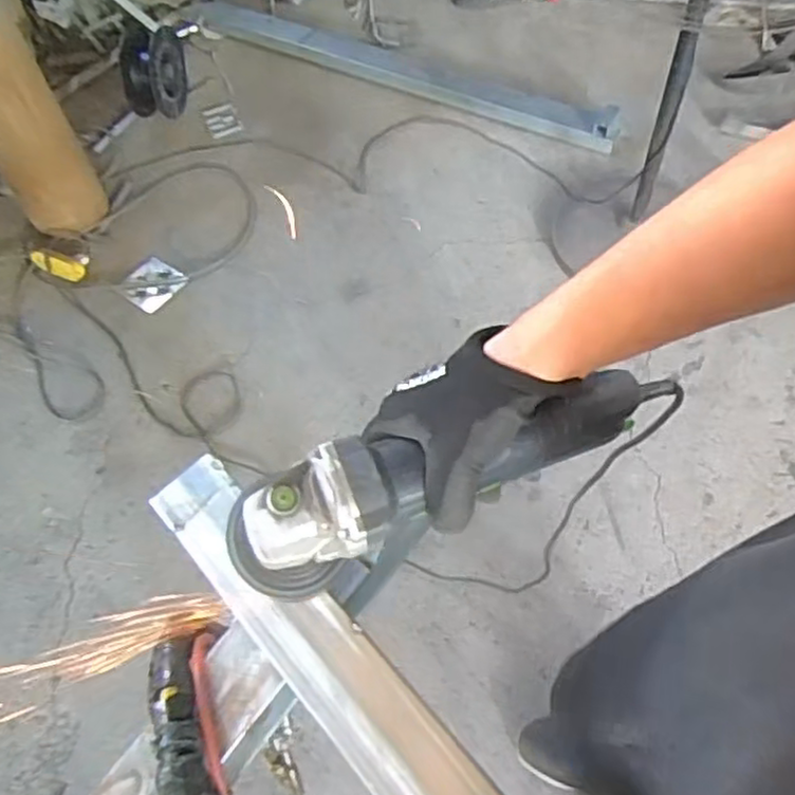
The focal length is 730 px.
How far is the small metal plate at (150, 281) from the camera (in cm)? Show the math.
Edge pixels: (131, 304), (171, 265)
True size ≈ 13.8 cm
Apparent size = √((171 - 131)² + (304 - 265)²) = 56 px
Distance = focal length · true size / apparent size = 730 · 13.8 / 56 = 179.9 cm
